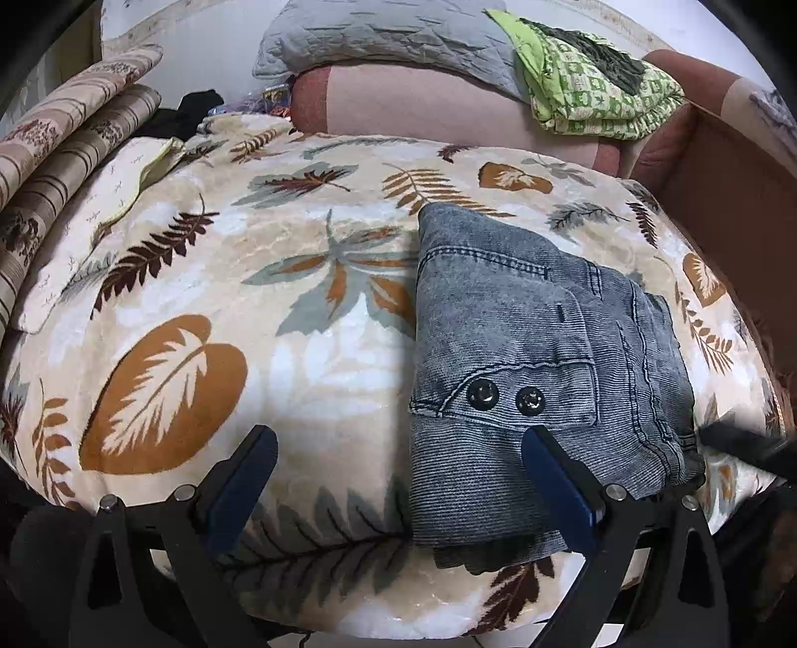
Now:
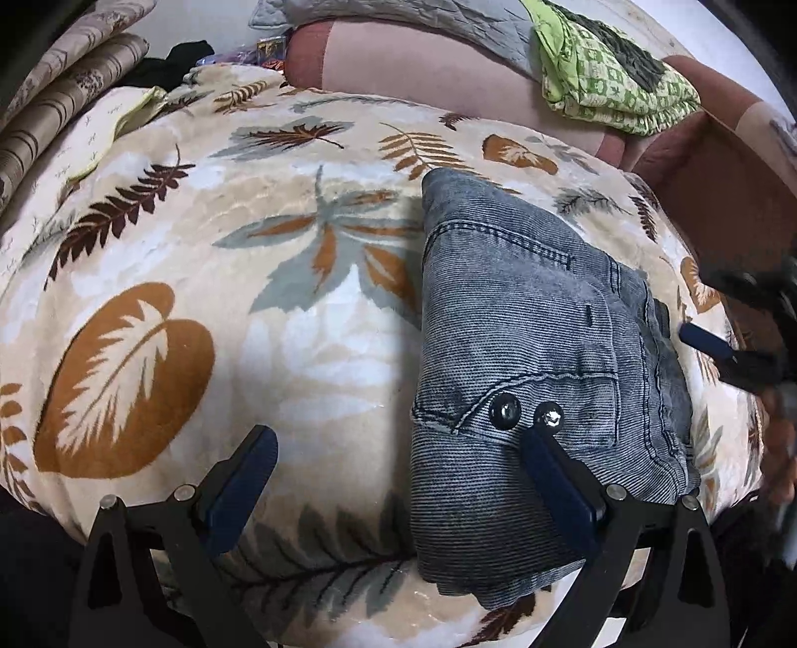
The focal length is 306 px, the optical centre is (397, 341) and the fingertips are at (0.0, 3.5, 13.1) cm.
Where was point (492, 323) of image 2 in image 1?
[468, 326]
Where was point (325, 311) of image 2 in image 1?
[338, 332]
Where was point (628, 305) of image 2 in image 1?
[613, 304]
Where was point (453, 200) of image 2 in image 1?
[439, 230]
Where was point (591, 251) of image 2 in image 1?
[568, 261]
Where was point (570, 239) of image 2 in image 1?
[545, 253]
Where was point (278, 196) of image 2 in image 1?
[295, 239]
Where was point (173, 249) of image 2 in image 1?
[207, 287]
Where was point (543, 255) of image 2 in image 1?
[521, 269]
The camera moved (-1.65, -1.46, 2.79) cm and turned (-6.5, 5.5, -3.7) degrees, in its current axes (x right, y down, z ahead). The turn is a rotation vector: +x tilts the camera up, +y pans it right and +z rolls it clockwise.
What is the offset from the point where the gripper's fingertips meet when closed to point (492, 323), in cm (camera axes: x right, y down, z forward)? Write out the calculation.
In image 1: (468, 326)
Lens distortion: small
Corrected for the turn = (468, 326) rotated by (6.5, -5.5, 3.7) degrees = (440, 295)
Parallax in x = 440 - 492 = -52 px
Pixels from centre = 440 - 397 = 43 px
Depth = (focal length · move right - pixels from centre · move ahead) / parallax = (306 · (-1.65) - 43 · 2.79) / (-52) = (-504.9 - 119.97) / (-52) = -624.87 / (-52) = 12.0 cm
Right of the camera ≈ 3.9 cm
Down from the camera ≈ -0.7 cm
Offset = (right, down, depth) - fingertips = (3.9, -0.7, 12.0) - (0.0, 3.5, 13.1) = (3.9, -4.2, -1.1) cm
Between the fingers? no
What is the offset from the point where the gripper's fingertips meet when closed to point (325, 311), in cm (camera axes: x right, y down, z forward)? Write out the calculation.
In image 1: (338, 332)
Lens distortion: small
Corrected for the turn = (338, 332) rotated by (6.5, -5.5, 3.7) degrees = (308, 291)
Parallax in y = 291 - 311 = -20 px
Pixels from centre = 291 - 341 = -50 px
Depth = (focal length · move down - pixels from centre · move ahead) / parallax = (306 · (-1.46) - (-50) · 2.79) / (-20) = (-446.76 - (-139.5)) / (-20) = -307.26 / (-20) = 15.4 cm
Right of the camera = (x - centre x) · depth / focal length = (325 - 397) · 15.4 / 306 = -3.6 cm
Down from the camera = (y - centre y) · depth / focal length = (311 - 341) · 15.4 / 306 = -1.5 cm
Offset = (right, down, depth) - fingertips = (-3.6, -1.5, 15.4) - (0.0, 3.5, 13.1) = (-3.6, -5.0, 2.3) cm
Between the fingers? no
